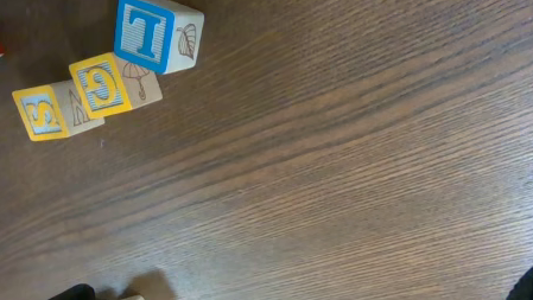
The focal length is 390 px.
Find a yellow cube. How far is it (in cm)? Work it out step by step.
Pixel: (119, 87)
Endpoints: (106, 53), (125, 111)
Span in pixels = sqrt((125 - 106)^2 + (111 - 53)^2) = 61 px
Actual span ≈ 3.0 cm
Distance from the camera = focal length * actual span / span in pixels = 390 * 3.0 / 61 = 19.2 cm
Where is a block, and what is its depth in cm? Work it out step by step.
Pixel: (158, 25)
Endpoints: (117, 29), (200, 41)
Span in pixels = sqrt((200 - 117)^2 + (41 - 29)^2) = 84 px
Actual span ≈ 4.2 cm
Distance from the camera = focal length * actual span / span in pixels = 390 * 4.2 / 84 = 19.5 cm
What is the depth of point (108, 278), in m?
0.30
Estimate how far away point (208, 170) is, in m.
0.24
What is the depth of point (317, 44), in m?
0.20
